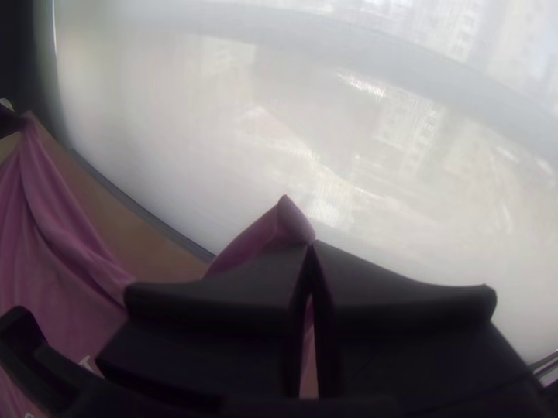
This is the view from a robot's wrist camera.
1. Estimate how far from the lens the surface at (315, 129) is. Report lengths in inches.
14.1 in
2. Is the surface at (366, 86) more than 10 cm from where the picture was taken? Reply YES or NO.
YES
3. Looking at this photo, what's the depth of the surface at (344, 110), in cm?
32.4 cm
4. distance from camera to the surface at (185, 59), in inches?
15.3 in
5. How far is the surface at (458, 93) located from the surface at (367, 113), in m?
0.122 m
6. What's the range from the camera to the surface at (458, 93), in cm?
24.3 cm
